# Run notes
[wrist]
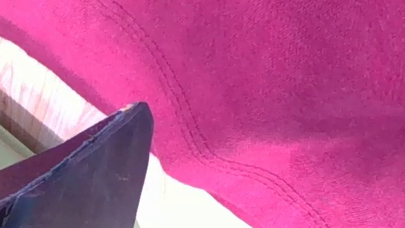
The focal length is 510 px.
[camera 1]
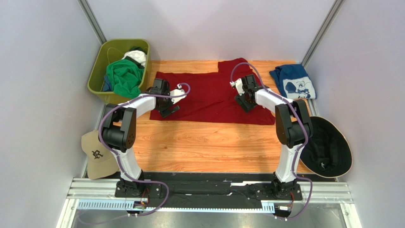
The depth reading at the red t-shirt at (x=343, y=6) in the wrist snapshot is one hundred thirty-five millimetres.
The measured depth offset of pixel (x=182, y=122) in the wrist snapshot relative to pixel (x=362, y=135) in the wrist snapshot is thirty-one millimetres.
